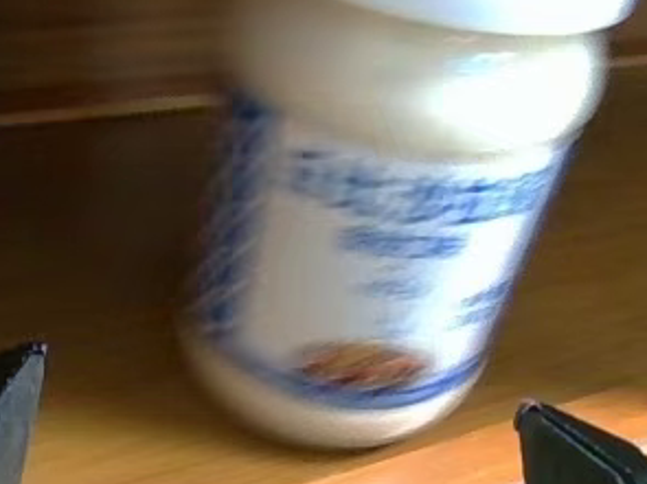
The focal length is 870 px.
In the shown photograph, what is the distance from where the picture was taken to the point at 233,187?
0.14 meters

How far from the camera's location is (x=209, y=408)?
0.16 metres

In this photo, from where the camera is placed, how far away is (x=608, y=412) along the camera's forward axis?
18.7 centimetres

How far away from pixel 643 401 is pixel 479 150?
0.315ft

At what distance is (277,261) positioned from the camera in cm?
14.0

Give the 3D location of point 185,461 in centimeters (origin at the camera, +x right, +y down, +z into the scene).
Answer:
(-2.5, 4.0, 15.2)

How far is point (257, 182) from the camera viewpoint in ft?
0.45

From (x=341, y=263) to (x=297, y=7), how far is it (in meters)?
0.04

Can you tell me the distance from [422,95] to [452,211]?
1.9 cm

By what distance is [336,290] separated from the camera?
0.14m

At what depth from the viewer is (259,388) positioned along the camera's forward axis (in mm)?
153

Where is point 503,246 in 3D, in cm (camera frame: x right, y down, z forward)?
(2.8, 0.1, 14.2)

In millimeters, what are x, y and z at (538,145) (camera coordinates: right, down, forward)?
(30, -14, 130)

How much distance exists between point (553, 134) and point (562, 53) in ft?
0.04

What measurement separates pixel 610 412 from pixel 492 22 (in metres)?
0.10

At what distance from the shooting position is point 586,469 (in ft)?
0.32

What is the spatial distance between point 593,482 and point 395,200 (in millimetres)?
49

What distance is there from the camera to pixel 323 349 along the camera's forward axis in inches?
5.69
